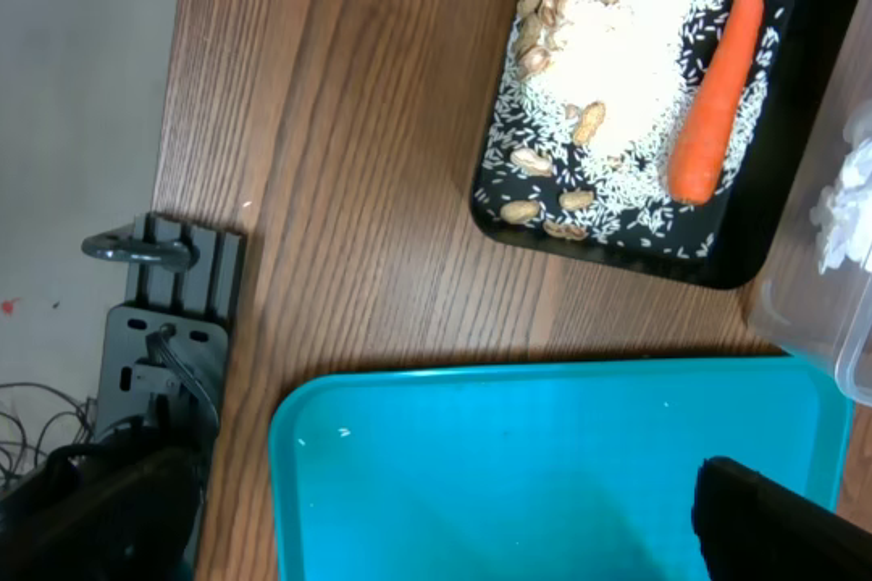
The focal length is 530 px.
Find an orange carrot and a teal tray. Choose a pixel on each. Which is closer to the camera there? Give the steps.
Orange carrot: at (698, 155), depth: about 31.0 cm
Teal tray: at (483, 473), depth: about 37.6 cm
Compare the depths: 31.0 < 37.6
Closer: orange carrot
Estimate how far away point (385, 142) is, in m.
0.320
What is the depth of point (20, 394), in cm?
114.0
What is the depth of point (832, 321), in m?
0.297
